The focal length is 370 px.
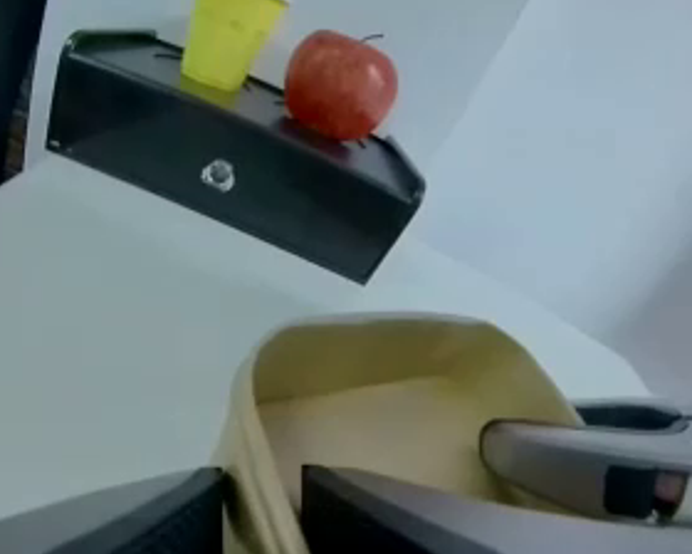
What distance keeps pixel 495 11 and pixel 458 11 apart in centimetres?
3.4

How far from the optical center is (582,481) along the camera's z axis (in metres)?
0.123

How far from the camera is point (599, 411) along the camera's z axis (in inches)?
7.20

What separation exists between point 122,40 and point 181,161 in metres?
0.125

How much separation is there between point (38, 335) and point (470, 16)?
38.5 cm

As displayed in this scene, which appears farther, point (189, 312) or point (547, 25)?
point (547, 25)

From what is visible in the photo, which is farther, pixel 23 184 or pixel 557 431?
pixel 23 184

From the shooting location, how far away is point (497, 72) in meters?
0.482

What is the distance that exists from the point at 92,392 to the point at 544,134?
634 millimetres

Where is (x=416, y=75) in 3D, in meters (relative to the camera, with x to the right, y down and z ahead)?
(0.068, -0.179, 0.318)

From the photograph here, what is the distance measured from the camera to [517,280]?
2.249 feet

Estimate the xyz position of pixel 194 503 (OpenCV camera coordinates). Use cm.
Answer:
(-3.4, 5.5, 7.5)

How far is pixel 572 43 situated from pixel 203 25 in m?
0.515

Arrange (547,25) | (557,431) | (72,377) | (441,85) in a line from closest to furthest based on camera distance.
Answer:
(72,377) → (557,431) → (441,85) → (547,25)

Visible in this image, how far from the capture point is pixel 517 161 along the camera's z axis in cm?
55.8

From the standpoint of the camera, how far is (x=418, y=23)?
0.964 feet

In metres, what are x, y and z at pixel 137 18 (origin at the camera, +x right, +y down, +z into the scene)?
(-0.177, -0.240, 0.263)

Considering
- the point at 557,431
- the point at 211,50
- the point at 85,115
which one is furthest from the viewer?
the point at 211,50

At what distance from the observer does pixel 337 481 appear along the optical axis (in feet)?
0.314

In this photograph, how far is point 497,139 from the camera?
536 millimetres

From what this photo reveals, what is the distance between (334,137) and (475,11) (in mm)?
185

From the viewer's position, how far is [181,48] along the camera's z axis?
284 millimetres

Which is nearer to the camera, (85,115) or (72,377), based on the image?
(72,377)
